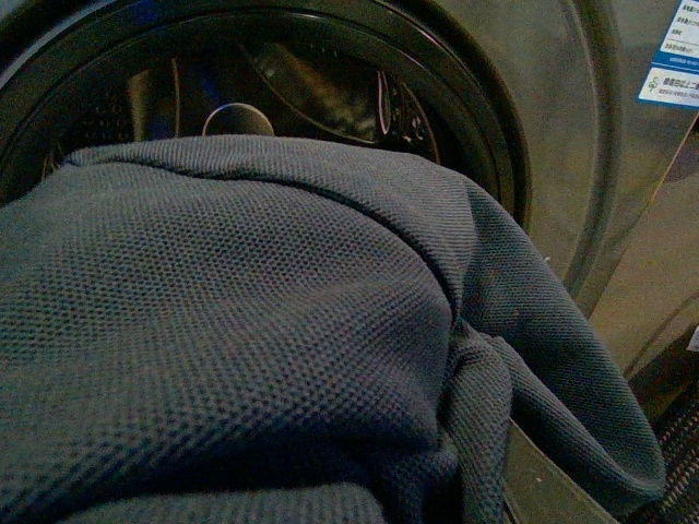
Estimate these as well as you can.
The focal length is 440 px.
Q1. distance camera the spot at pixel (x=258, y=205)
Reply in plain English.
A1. Its depth is about 6.5 centimetres.

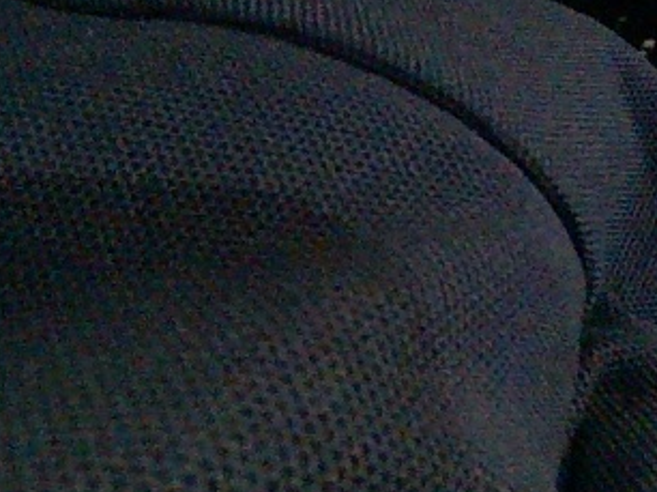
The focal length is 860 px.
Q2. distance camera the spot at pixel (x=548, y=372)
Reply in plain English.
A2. Its depth is about 6.8 centimetres.

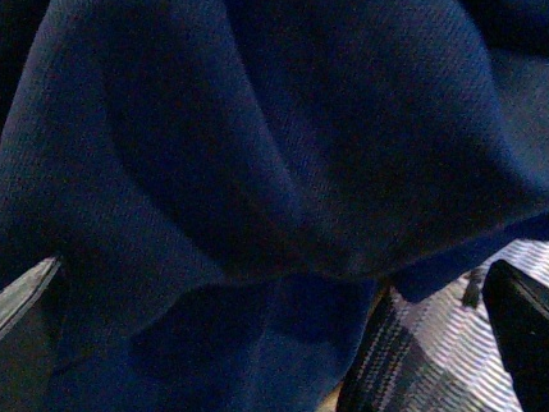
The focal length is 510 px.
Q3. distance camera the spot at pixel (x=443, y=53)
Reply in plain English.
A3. Its depth is about 8.6 centimetres.

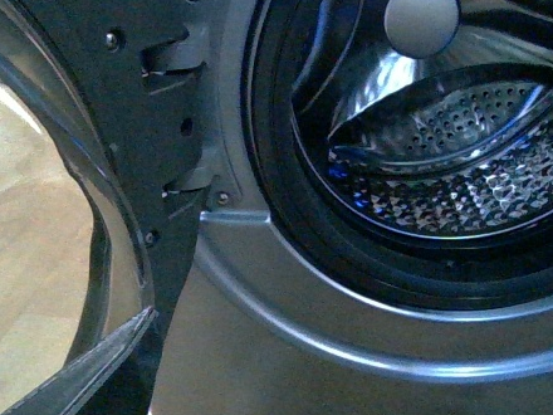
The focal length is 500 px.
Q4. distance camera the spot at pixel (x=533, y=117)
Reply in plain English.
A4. Its depth is about 74.1 centimetres.

